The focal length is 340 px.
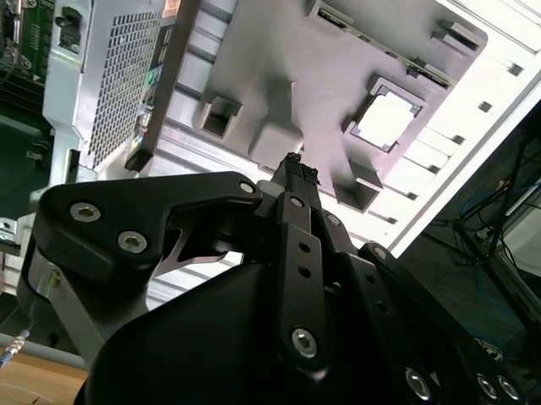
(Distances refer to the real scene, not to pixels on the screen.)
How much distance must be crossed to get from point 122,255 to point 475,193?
5.008 ft

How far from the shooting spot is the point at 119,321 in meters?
0.067

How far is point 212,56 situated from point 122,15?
0.144 metres

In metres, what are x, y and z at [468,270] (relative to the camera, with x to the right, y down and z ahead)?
(0.912, 0.319, 1.519)

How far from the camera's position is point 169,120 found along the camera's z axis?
35.9 cm

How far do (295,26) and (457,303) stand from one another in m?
1.750

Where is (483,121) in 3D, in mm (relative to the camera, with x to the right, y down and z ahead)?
(223, -83, 345)

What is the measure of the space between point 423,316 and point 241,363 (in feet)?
0.196

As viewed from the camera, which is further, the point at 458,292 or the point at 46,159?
the point at 458,292

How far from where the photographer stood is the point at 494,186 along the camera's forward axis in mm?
1311

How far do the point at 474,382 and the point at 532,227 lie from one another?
4.920ft

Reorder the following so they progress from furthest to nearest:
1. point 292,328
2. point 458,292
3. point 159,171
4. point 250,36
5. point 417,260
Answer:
point 458,292 → point 417,260 → point 159,171 → point 250,36 → point 292,328

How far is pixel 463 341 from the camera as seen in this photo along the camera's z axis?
3.44 inches

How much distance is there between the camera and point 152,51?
268 mm

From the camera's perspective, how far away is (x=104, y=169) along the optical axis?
0.272 m

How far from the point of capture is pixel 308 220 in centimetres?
11.4

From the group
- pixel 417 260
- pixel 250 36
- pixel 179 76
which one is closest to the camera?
pixel 250 36

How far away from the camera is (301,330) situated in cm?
6.6

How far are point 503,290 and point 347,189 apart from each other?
88.0 centimetres

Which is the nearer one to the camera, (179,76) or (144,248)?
(144,248)

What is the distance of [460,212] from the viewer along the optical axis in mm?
1378

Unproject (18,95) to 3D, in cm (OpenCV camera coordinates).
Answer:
(-24.9, -10.4, 32.9)

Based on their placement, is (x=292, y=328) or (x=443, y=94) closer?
(x=292, y=328)
